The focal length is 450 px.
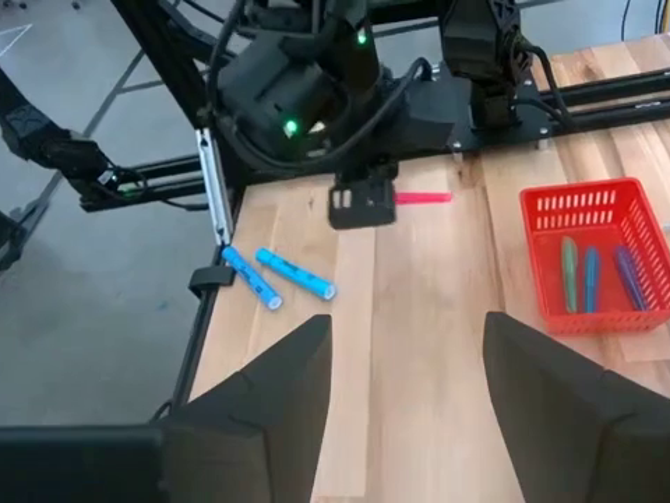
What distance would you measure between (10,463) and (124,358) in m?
1.79

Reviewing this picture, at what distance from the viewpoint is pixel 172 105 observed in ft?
8.88

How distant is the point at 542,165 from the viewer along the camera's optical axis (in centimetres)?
53.8

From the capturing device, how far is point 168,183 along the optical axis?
72.6cm

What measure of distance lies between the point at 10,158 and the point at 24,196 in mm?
527

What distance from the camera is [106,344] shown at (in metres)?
1.71

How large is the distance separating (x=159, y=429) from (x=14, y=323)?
2312 mm

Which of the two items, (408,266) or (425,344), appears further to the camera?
(408,266)

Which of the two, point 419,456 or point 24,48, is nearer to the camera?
point 419,456

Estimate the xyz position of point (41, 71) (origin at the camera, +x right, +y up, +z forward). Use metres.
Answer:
(-2.254, 1.383, 3.639)

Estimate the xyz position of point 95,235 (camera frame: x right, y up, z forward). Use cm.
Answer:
(-108.6, 7.3, 213.8)

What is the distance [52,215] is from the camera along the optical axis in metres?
2.35

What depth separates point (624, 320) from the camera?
0.37m

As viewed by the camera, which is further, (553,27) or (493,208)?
(553,27)

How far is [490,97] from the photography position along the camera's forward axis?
534mm

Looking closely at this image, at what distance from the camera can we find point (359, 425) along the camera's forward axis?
0.41 metres

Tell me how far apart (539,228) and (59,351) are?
1832 mm

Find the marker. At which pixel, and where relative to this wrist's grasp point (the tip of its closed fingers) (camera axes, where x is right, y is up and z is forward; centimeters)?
(423,199), offset (9.4, 8.5, 45.4)
